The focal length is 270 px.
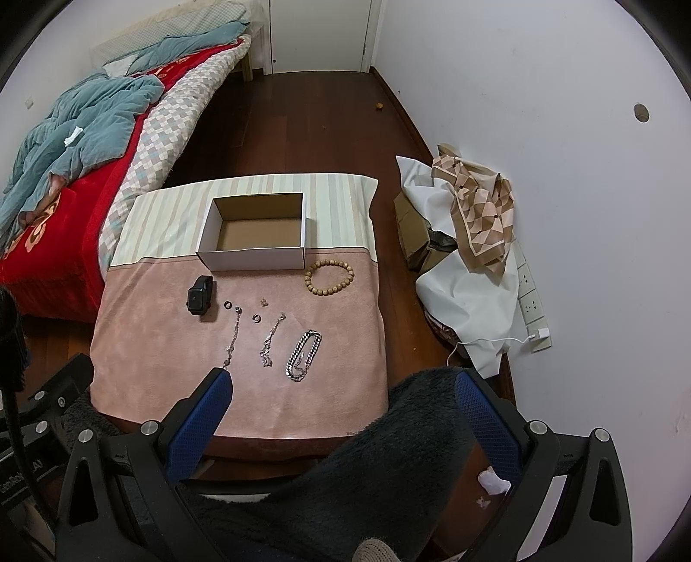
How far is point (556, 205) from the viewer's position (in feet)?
1.71

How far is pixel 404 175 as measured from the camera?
0.96 m

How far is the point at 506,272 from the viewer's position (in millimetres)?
718

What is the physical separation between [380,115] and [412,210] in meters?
1.04

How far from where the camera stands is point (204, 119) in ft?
4.34

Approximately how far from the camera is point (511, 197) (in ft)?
2.25

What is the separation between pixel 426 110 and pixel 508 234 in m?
0.91

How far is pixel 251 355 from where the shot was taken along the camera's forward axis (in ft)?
1.30

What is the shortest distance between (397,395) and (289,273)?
27.4 cm

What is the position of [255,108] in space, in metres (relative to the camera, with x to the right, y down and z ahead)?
(-0.587, -1.229, 1.391)

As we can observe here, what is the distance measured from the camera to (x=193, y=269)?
1.451 ft

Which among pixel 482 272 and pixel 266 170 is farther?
pixel 266 170

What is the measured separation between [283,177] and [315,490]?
1.937 ft

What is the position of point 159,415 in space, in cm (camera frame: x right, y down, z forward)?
(-30.9, 20.4, 33.4)

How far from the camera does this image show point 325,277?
18.06 inches

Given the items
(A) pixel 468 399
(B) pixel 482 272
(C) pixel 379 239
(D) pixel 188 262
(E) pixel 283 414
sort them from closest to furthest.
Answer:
(A) pixel 468 399
(E) pixel 283 414
(D) pixel 188 262
(B) pixel 482 272
(C) pixel 379 239

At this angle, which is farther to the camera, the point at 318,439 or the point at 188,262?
the point at 188,262
